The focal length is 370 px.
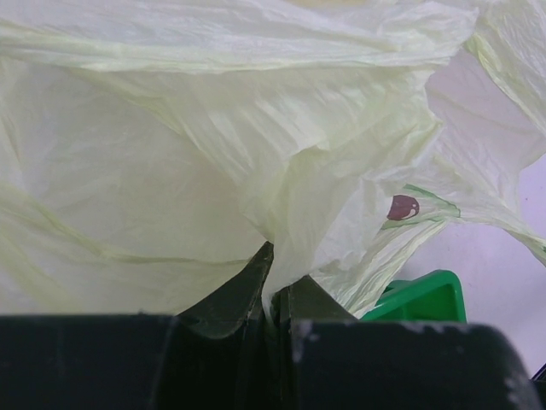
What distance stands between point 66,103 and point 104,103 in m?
0.023

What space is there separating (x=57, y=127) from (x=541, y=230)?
0.580 m

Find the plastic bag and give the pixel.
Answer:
[147, 154]

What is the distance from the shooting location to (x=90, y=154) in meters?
0.231

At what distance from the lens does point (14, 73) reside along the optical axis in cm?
21.7

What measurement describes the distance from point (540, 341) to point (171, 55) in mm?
576

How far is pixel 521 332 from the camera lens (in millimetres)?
462

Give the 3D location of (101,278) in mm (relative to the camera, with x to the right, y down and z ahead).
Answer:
(-101, 43, 223)

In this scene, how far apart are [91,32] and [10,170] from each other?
99 mm

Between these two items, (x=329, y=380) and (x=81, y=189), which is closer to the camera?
(x=329, y=380)

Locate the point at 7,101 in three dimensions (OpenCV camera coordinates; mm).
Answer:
(-154, -60, 221)

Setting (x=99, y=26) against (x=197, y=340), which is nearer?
(x=197, y=340)

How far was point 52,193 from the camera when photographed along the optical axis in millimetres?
226

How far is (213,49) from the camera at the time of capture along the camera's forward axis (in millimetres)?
184

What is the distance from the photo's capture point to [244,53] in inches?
7.19

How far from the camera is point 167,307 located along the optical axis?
208 mm

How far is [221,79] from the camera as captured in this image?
180 mm

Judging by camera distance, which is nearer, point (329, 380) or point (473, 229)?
point (329, 380)
